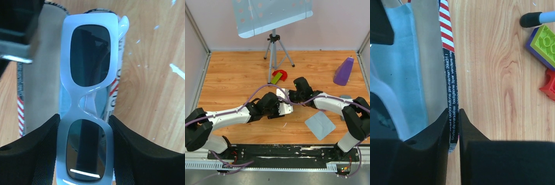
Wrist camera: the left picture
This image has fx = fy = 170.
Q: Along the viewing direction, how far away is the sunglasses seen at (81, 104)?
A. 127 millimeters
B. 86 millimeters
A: A
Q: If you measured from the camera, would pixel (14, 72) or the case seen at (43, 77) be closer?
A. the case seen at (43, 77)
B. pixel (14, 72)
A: A
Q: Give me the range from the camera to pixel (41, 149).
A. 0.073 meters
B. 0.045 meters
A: A
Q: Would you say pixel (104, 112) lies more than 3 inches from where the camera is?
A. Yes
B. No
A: A
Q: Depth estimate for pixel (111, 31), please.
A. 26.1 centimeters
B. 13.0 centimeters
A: B
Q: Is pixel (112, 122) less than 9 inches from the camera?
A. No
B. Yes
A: B
